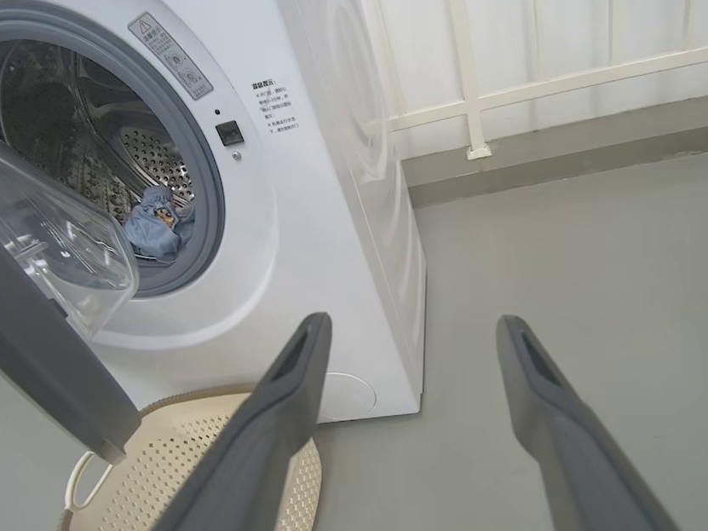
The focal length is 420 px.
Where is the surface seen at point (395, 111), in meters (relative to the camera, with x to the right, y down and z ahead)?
(0.114, -0.416, 1.106)

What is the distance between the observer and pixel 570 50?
0.974m

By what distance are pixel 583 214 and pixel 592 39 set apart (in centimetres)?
46.6

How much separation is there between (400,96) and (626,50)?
0.582 meters

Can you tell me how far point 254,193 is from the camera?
44.5 cm

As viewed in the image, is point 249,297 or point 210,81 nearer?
point 210,81

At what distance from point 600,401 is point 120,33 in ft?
2.165

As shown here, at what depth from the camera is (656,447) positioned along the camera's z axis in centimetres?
43.7

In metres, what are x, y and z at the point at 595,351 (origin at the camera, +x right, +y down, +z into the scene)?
(0.352, 0.126, 0.574)

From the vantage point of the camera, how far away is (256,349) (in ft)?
1.814

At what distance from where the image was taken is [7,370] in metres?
0.237

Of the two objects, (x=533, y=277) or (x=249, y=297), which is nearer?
(x=249, y=297)

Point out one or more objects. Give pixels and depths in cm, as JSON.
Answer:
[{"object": "clothes", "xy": [154, 224], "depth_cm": 54.9}]

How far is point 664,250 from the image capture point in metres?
0.695

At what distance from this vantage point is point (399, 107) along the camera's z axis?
1099mm

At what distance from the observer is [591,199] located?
2.961 ft

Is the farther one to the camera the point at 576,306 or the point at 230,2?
the point at 576,306

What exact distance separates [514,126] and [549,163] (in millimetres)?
188
